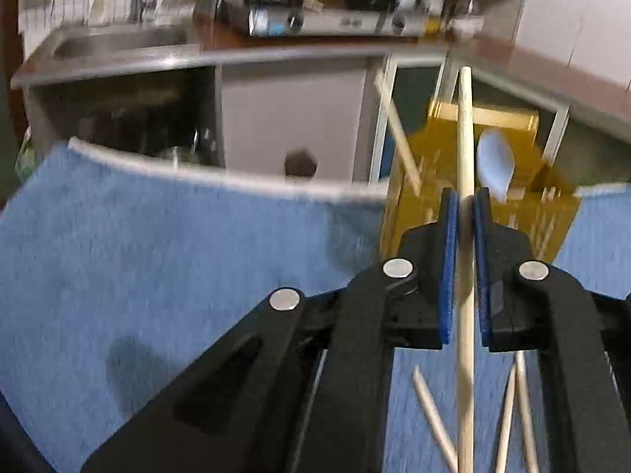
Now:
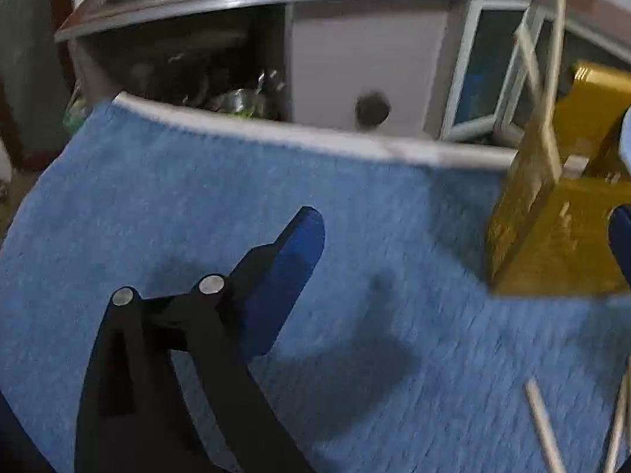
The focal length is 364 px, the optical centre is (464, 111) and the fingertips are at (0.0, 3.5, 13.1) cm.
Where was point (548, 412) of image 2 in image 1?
[433, 396]
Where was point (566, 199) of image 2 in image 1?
[428, 213]
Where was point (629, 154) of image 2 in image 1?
[487, 174]
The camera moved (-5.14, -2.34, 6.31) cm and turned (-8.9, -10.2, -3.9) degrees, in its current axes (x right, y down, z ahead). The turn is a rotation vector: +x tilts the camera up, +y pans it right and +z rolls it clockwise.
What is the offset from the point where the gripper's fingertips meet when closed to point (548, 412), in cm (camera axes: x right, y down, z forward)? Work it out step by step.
Same point in image 1: (433, 396)
Lens distortion: too large to triangulate
Depth by eye ≈ 17.6 cm
Right of the camera ≈ 5.7 cm
Down from the camera ≈ 20.3 cm
From the fingertips = (right, down, depth) - fingertips = (5.7, 20.3, 17.6) - (0.0, 3.5, 13.1) = (5.7, 16.8, 4.5) cm
Is that point where the fingertips would close? no
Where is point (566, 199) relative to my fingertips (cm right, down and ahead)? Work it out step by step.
Same point in image 1: (428, 213)
Lens distortion: too large to triangulate
Depth by eye ≈ 20.0 cm
Right of the camera ≈ 5.9 cm
Down from the camera ≈ 5.1 cm
From the fingertips = (right, down, depth) - fingertips = (5.9, 5.1, 20.0) - (0.0, 3.5, 13.1) = (5.9, 1.6, 6.9) cm
Is that point where the fingertips would close? no
